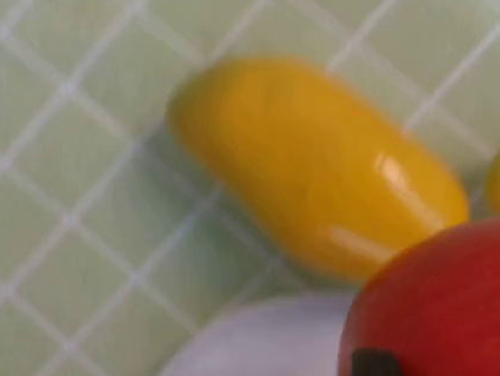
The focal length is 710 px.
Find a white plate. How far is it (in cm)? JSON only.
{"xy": [264, 360], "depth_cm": 30.6}
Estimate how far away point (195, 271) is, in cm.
31.3
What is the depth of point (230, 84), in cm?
26.5
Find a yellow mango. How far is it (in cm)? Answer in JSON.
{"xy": [339, 188], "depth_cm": 24.9}
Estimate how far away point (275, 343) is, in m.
0.304
